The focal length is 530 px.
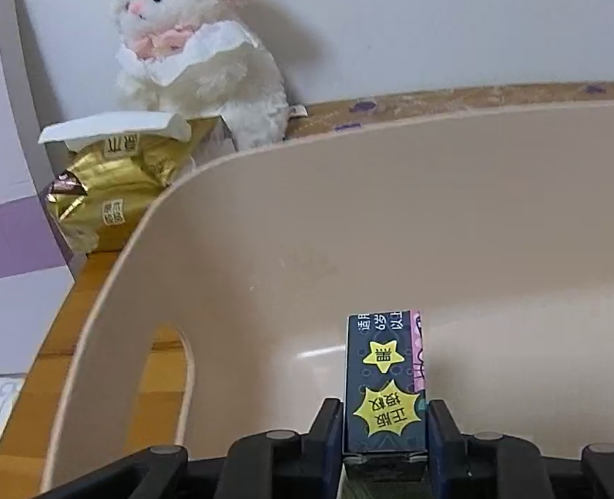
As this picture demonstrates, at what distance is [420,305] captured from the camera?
0.268 metres

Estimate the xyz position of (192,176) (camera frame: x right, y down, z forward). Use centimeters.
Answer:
(-4.8, -3.0, 21.7)

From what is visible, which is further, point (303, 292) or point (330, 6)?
point (330, 6)

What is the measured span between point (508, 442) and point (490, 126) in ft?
0.507

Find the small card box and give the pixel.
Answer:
(385,381)

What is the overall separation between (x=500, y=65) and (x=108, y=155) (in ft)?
1.300

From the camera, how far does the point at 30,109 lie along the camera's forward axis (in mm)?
530

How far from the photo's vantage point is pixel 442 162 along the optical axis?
224 millimetres

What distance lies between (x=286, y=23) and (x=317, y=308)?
1.181 feet

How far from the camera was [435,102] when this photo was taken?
0.517 m

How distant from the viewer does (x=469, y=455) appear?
10.0cm

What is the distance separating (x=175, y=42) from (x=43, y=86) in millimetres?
257

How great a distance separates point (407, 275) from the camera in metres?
0.257

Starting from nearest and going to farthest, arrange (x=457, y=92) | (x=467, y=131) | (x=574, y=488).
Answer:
(x=574, y=488) < (x=467, y=131) < (x=457, y=92)

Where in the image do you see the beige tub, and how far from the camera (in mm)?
[527,133], 214 mm

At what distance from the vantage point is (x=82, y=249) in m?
0.421

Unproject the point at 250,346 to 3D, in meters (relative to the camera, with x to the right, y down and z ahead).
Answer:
(-0.029, 0.048, 0.263)

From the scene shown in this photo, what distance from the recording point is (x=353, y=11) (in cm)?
50.0

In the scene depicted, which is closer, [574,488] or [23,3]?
[574,488]
